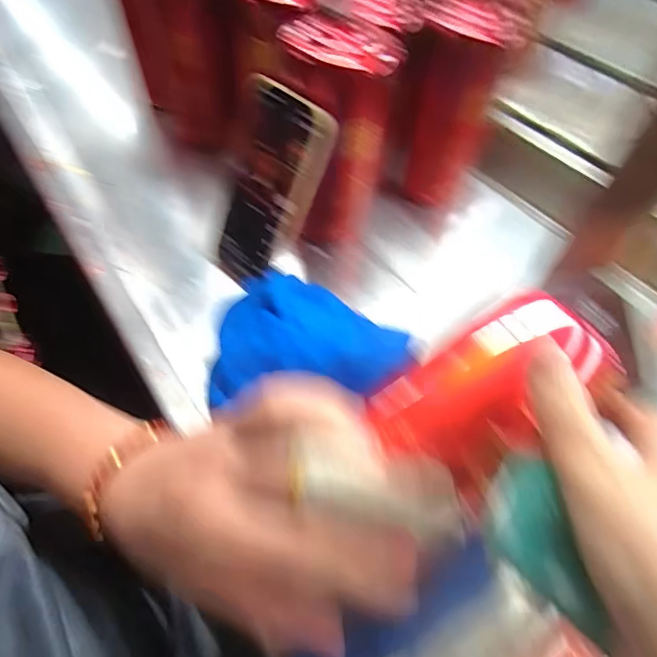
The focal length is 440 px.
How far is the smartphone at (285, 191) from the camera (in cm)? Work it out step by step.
Edge pixels: (279, 82), (240, 282)
True size across the line of sight ≈ 16.8 cm
Size in the image = √((279 − 240)² + (282 − 82)²) = 204 px
Distance = focal length × true size / size in the image = 440 × 16.8 / 204 = 36.2 cm
